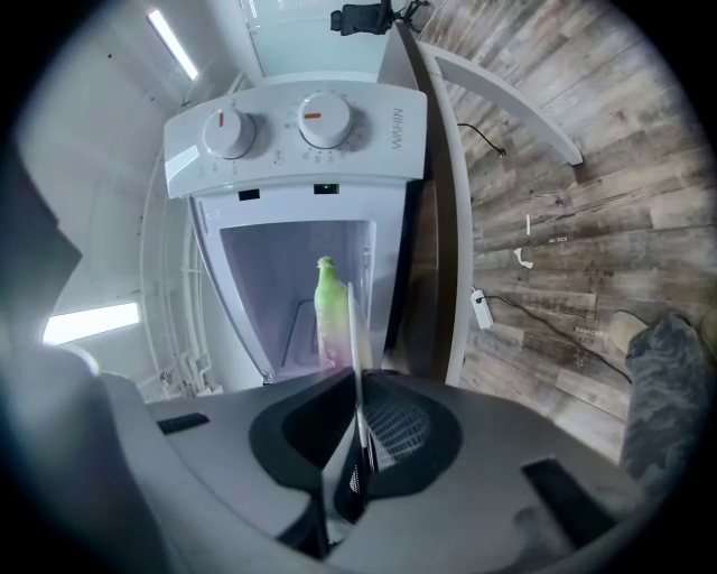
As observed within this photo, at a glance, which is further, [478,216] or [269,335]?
[478,216]

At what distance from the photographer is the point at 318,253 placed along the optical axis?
1.468ft

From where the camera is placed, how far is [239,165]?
10.4 cm

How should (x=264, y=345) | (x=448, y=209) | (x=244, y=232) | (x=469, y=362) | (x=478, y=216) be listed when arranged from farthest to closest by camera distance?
(x=469, y=362)
(x=478, y=216)
(x=264, y=345)
(x=244, y=232)
(x=448, y=209)

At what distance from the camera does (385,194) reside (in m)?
0.161

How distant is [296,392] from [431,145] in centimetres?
22.3

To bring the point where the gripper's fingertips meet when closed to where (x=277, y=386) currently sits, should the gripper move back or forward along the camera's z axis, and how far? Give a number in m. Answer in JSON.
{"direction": "back", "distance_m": 0.037}

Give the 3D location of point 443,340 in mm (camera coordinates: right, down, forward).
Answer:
(87, 59, 160)

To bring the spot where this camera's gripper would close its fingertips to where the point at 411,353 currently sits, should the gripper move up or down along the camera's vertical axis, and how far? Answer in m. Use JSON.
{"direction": "down", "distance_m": 0.040}

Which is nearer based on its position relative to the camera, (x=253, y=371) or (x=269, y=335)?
(x=269, y=335)

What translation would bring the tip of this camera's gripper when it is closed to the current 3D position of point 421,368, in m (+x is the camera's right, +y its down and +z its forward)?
(0.081, 0.048, 0.074)

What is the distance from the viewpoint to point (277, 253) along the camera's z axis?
0.386 metres

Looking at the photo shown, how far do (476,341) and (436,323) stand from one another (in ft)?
3.577

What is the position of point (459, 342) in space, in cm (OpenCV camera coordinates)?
(12.2, 7.2, 18.1)

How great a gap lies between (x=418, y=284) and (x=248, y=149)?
209 mm

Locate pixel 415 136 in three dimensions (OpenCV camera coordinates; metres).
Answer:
(0.046, -0.120, 0.109)

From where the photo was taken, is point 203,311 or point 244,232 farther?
point 203,311

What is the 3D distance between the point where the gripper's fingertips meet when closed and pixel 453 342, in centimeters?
13.0

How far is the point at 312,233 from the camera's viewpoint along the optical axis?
16.62 inches

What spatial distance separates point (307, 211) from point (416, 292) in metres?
0.150

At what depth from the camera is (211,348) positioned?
2.095 meters

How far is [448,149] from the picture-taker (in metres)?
0.138

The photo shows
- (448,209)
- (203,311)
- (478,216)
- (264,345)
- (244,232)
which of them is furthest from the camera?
(203,311)

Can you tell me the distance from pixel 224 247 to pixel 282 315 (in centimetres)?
23.9

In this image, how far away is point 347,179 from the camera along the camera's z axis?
14.6 centimetres

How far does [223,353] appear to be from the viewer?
7.022 feet

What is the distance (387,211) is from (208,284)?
9.648ft
